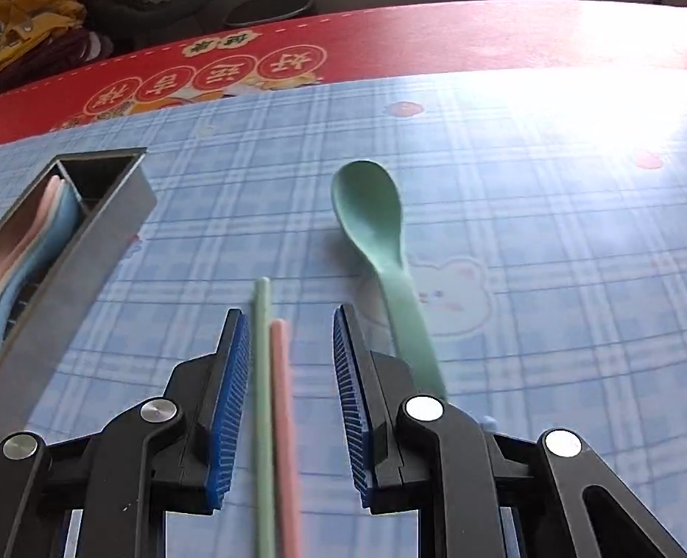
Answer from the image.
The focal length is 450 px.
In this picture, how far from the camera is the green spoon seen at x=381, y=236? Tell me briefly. About 9 inches.
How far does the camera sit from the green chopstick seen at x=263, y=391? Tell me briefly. I'd say 7 inches.
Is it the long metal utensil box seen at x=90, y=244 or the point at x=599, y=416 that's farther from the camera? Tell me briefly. That would be the long metal utensil box seen at x=90, y=244.
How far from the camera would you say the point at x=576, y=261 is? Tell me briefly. Around 8 inches.
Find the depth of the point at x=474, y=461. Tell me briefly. That's 3 inches.
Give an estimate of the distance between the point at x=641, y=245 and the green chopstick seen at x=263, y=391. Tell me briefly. Looks like 8 inches.
